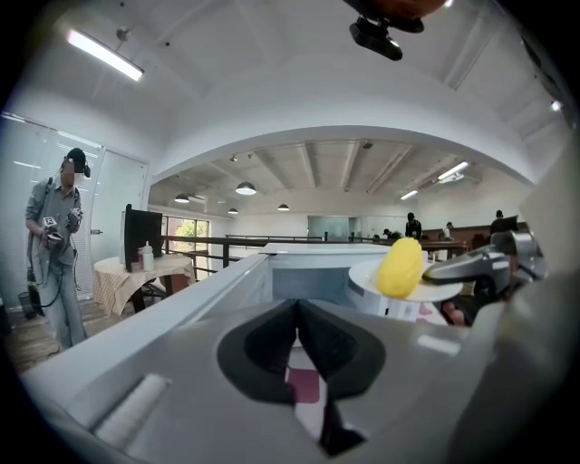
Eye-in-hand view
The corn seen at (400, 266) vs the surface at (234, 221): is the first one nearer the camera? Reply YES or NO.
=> YES.
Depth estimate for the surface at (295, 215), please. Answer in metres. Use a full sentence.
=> The z-distance from the camera to the surface at (295, 215) is 4.89 metres.
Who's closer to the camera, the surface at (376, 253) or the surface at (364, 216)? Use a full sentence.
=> Of the surface at (376, 253) and the surface at (364, 216), nearest the camera position is the surface at (376, 253).
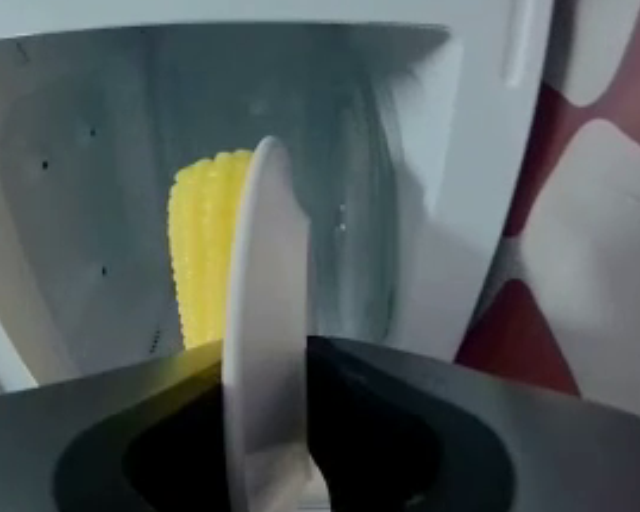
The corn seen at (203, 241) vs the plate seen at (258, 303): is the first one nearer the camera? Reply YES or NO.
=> NO.
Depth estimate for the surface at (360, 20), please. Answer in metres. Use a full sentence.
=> The z-distance from the camera to the surface at (360, 20) is 0.08 metres.
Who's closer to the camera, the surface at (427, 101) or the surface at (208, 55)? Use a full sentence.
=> Of the surface at (427, 101) and the surface at (208, 55), nearest the camera position is the surface at (427, 101).
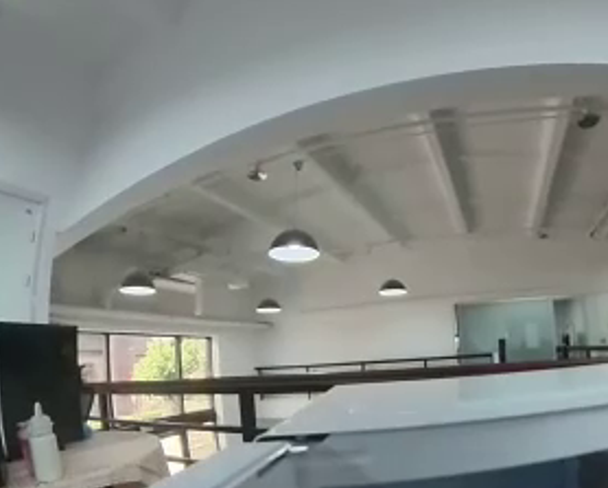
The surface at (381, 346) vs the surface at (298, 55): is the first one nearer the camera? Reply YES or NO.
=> NO.
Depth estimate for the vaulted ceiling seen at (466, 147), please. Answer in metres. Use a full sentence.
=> The z-distance from the camera to the vaulted ceiling seen at (466, 147) is 3.46 metres.
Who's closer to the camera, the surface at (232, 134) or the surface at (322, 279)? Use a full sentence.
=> Of the surface at (232, 134) and the surface at (322, 279), nearest the camera position is the surface at (232, 134).
